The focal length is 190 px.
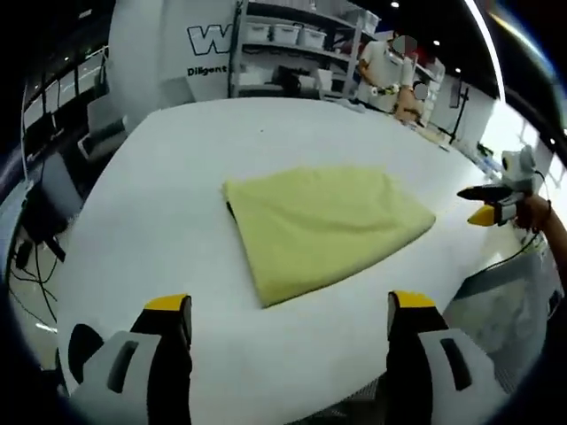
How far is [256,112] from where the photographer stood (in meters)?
0.688

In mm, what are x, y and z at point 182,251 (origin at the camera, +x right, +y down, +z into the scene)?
(-136, 50, 211)

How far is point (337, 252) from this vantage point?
24.1 cm

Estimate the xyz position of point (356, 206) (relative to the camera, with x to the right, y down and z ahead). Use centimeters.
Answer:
(12.1, -1.0, 31.5)

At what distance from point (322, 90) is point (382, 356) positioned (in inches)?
102.93

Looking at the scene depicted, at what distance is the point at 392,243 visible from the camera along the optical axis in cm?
26.2

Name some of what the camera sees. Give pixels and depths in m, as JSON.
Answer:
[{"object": "person standing", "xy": [390, 71], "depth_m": 1.018}, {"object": "yellow garment", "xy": [323, 226], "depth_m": 0.272}]

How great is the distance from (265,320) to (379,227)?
0.741 ft

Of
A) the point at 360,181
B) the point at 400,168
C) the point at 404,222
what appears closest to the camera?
the point at 404,222

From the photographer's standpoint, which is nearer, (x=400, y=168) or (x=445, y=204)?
(x=445, y=204)

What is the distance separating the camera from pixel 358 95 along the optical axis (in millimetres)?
1315

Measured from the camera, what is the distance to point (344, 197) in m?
0.330

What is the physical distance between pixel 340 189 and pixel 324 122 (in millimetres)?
451

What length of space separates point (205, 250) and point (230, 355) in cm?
13.2

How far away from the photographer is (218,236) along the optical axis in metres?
0.237

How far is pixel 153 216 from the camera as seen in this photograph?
24.4 cm

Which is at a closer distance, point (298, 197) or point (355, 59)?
point (298, 197)

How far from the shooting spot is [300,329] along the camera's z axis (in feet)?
0.543
